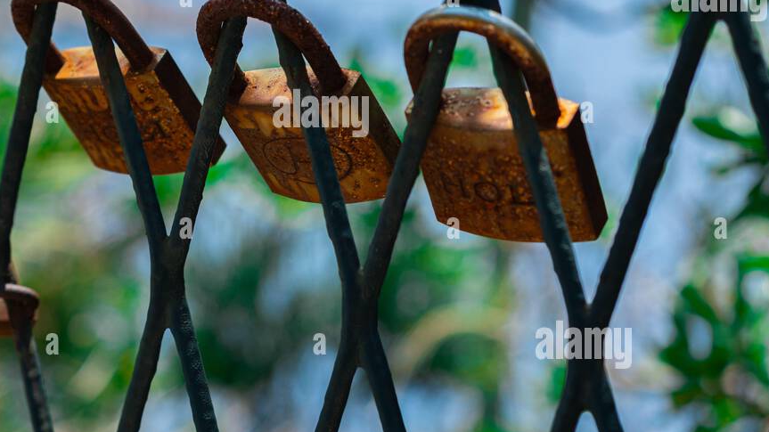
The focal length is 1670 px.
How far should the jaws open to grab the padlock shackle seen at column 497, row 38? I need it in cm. Around 3.5 cm across.
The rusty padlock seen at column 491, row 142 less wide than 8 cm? Yes.
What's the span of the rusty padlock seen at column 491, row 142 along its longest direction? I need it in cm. It comes to about 6.6 cm.
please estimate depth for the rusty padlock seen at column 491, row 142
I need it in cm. 40.7 cm.
